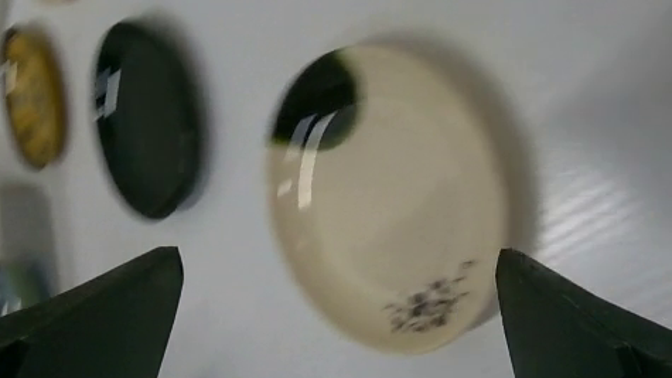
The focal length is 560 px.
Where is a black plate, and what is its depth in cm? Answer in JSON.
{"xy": [145, 99], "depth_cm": 44.4}
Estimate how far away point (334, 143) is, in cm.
30.9
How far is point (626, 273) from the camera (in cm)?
21.2
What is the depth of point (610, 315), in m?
0.096
